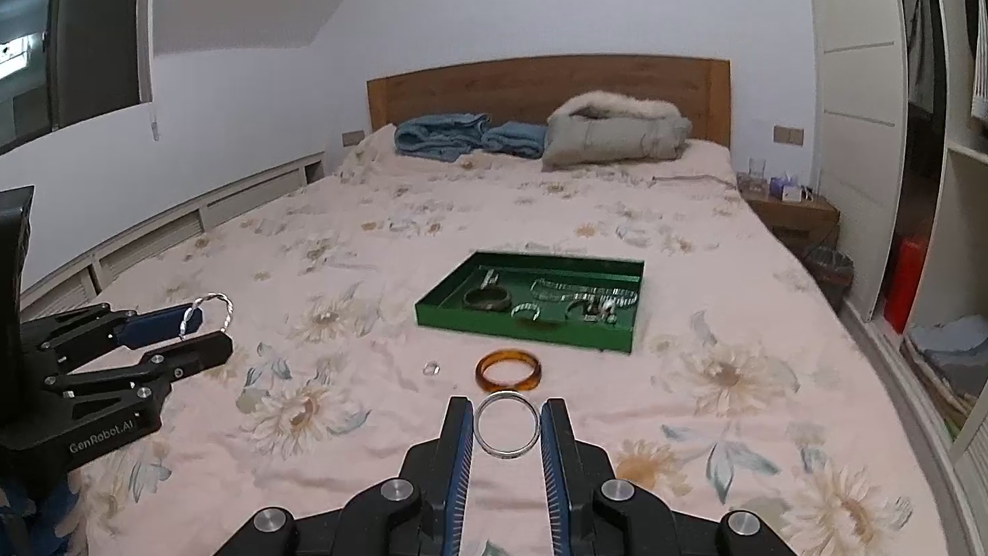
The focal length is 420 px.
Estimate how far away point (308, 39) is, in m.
2.007
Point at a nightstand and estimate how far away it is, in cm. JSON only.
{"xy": [791, 215], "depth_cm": 140.7}
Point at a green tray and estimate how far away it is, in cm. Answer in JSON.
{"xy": [448, 321], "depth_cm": 57.1}
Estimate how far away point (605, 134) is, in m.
1.406
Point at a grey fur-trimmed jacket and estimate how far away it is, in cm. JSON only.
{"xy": [615, 127], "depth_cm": 140.5}
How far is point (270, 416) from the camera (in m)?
0.421
